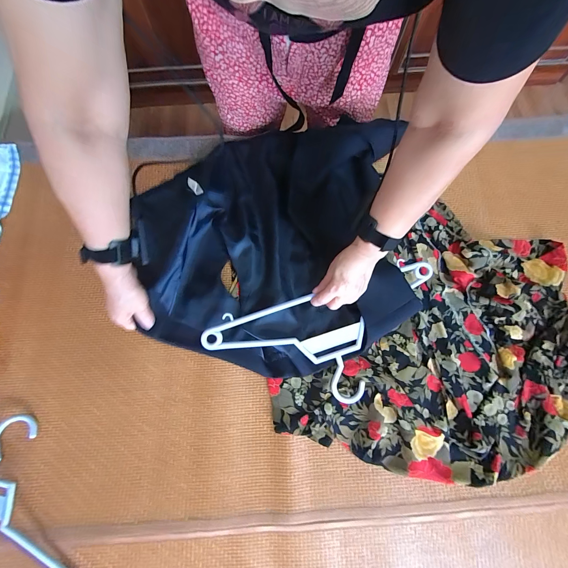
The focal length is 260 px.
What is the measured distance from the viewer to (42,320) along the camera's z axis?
19.49 inches

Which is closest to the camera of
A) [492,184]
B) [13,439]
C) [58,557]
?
[58,557]

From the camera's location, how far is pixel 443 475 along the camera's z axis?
42.1 centimetres

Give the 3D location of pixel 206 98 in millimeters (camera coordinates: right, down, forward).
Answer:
(-348, -831, 1156)

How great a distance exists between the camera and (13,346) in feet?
1.57

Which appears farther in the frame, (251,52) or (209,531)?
(251,52)

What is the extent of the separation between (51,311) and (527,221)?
3.212 ft

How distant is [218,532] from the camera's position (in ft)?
1.33

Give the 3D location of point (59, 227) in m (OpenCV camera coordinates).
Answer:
(-0.456, -0.115, 0.526)

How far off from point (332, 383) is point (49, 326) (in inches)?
21.39

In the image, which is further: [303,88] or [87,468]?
[303,88]

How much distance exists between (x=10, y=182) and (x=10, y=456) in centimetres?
53.1

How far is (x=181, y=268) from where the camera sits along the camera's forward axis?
48.9cm

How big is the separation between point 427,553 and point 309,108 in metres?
0.87

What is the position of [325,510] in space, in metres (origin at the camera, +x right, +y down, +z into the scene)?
(0.066, 0.364, 0.415)

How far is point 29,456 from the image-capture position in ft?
1.40

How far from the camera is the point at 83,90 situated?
24.5 cm

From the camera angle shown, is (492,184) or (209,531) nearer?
(209,531)

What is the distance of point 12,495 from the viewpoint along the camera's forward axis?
0.40 m

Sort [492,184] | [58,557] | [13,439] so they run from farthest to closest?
[492,184] > [13,439] > [58,557]

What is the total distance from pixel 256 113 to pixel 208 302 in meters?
0.43

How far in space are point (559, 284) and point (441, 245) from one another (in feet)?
0.71

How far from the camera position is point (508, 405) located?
0.45 meters
